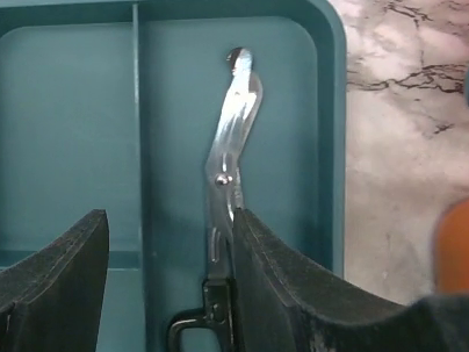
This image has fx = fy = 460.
[request] Is the tray seen at 85,97 right of the gripper or left of it?
[reply] Left
[request] The tray seen at 85,97 — how far ahead of the fingertips along the approach axis?
[reply] 72 mm
